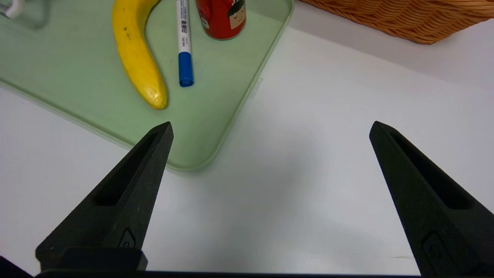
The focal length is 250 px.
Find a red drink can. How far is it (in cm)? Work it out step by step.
Location: (222, 12)
Edge pixels: (200, 19), (246, 19)
Size in pixels = 246 - 200 = 46 px
True size ≈ 5.3 cm
Depth = focal length · true size / size in pixels = 250 · 5.3 / 46 = 28.8 cm
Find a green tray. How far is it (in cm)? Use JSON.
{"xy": [60, 66], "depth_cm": 30.5}
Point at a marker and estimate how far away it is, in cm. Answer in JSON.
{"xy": [186, 75], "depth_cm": 28.0}
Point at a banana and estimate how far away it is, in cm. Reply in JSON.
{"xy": [131, 12], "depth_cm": 28.6}
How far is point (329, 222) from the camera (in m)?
0.239
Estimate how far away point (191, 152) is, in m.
0.265
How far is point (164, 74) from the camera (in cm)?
29.7
